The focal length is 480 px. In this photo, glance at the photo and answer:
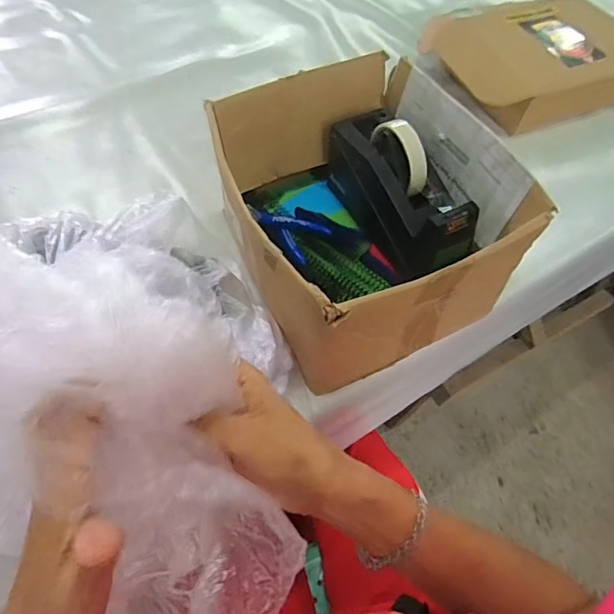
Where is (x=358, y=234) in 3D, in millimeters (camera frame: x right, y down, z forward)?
(62, -87, 586)

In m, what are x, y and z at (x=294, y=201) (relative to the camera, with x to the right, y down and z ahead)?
(-0.016, -0.134, 0.611)

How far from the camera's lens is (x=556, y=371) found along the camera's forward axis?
4.510ft

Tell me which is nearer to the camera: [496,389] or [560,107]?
[560,107]

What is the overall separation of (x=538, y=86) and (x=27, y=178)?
28.49 inches

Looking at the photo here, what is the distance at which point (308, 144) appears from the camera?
58.3 cm

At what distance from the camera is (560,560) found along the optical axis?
113.4 centimetres

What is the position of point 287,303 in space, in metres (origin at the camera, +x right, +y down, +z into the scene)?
(-0.018, -0.003, 0.431)

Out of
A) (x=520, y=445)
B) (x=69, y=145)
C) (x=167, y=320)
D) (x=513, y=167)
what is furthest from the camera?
(x=520, y=445)

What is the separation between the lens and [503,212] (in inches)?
19.21

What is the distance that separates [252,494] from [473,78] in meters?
0.680

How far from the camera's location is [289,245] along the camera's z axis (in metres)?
0.525

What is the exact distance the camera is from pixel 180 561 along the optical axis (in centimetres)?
26.3

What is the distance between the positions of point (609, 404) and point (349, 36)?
3.775 ft

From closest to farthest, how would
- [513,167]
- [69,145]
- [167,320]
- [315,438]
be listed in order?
[167,320] < [315,438] < [513,167] < [69,145]

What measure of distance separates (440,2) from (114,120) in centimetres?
68.4

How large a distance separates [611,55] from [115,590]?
2.958ft

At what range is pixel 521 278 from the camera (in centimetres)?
70.7

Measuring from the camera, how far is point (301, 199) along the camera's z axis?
612 millimetres

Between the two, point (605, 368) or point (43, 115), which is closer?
point (43, 115)

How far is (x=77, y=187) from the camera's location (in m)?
0.640

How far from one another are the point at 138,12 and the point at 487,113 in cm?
64.7
